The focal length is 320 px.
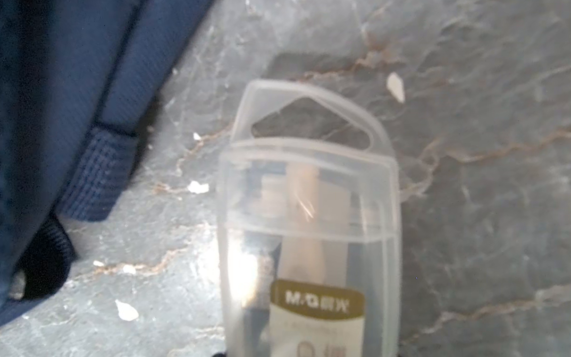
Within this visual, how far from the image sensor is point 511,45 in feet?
0.210

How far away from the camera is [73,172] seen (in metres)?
0.078

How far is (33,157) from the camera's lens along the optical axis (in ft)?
0.224

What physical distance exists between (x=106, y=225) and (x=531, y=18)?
0.409 feet

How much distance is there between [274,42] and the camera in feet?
0.253

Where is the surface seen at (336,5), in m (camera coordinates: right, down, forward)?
(0.012, -0.036, 0.071)

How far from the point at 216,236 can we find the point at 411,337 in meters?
0.063

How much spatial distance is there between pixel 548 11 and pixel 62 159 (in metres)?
0.105

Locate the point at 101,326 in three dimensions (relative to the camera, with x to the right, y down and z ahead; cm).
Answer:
(-6.7, 5.1, 12.1)

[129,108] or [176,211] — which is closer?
[129,108]

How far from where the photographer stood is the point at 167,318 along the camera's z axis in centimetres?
11.1

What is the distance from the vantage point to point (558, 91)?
0.063 m

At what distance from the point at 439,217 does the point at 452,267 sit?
0.044ft

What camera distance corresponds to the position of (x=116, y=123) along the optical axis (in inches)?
3.03

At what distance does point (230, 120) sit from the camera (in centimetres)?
8.5

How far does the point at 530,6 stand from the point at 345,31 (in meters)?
0.038

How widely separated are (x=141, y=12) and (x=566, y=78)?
8.8cm

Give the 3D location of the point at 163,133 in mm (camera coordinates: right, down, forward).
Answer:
(-34, -12, 92)

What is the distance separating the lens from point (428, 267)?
0.266 feet

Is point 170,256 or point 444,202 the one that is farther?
point 170,256

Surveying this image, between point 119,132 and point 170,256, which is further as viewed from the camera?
point 170,256
